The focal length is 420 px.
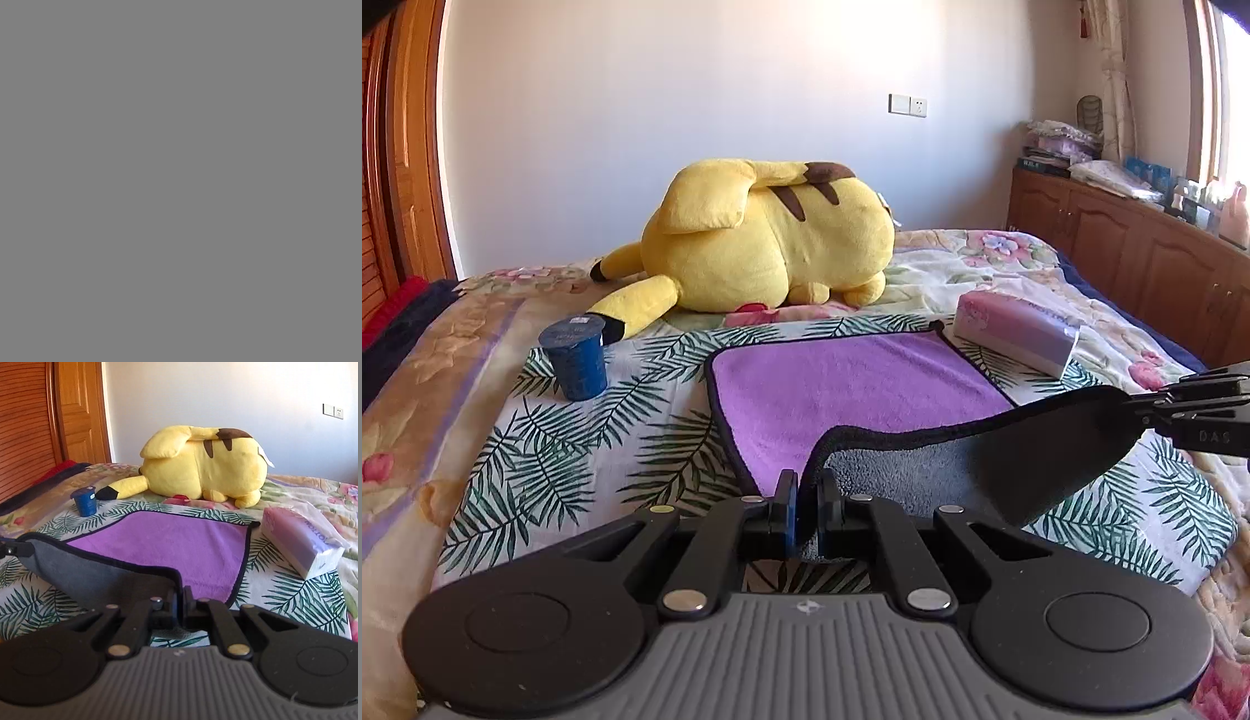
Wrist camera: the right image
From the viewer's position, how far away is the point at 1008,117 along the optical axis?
4.591 feet

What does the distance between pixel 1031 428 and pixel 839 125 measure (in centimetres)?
150.8

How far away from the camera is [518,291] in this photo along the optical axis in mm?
571

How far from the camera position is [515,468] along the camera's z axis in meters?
0.27

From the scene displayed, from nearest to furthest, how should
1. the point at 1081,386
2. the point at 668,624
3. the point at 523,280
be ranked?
the point at 668,624 → the point at 1081,386 → the point at 523,280

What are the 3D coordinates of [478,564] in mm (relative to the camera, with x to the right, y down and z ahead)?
(-222, 121, 188)

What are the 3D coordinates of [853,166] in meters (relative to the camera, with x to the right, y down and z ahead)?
(0.167, -0.842, 1.439)

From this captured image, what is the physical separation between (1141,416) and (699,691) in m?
0.27

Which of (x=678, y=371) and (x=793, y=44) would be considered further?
(x=793, y=44)

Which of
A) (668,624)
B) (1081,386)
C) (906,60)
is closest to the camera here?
(668,624)

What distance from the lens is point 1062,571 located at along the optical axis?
61mm

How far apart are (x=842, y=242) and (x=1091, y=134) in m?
1.62

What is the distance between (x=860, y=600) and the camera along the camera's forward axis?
60 mm

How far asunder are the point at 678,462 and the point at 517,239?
5.075ft

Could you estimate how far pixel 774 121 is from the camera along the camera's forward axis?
127.8 cm

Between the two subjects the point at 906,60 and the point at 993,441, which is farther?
the point at 906,60

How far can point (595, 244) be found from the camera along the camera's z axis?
135.5 centimetres

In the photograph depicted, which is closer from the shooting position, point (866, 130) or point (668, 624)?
point (668, 624)

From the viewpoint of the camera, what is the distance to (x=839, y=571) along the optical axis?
0.732 ft

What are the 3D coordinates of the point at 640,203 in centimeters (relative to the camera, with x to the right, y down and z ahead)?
(-62.5, -66.4, 132.6)

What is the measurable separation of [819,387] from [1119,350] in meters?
0.54

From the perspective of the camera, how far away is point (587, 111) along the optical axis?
1066 mm

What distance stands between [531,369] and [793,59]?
1.42 metres
